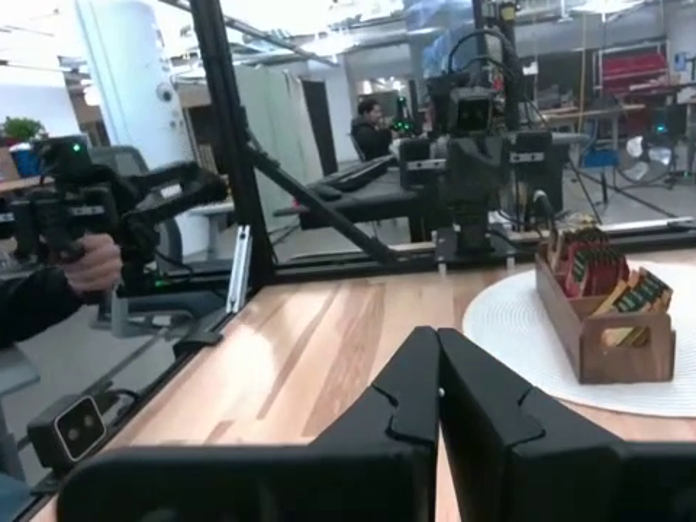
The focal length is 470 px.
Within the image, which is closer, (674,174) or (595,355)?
(595,355)

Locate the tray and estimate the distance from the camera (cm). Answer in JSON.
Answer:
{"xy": [606, 332], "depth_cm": 38.9}

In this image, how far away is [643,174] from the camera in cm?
416.1

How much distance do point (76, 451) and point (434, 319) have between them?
385 mm

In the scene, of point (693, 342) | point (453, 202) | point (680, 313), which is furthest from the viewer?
point (453, 202)

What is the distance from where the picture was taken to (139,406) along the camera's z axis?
1.655 feet

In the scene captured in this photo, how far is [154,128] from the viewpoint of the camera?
369.5 cm

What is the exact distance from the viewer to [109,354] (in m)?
2.742

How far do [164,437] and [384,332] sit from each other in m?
0.260

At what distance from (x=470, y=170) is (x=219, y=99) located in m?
0.411

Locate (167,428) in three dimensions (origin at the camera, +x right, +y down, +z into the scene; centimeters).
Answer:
(-16.8, 15.8, 45.6)

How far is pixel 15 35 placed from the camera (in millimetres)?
4002

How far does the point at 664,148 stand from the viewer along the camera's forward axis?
13.281 feet

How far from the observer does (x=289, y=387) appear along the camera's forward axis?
49.0 cm

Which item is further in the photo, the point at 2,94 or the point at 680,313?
the point at 2,94

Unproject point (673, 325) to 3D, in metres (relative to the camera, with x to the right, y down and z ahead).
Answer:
(0.346, 0.069, 0.468)

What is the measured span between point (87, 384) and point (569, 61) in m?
4.386

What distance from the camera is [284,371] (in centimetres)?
52.1
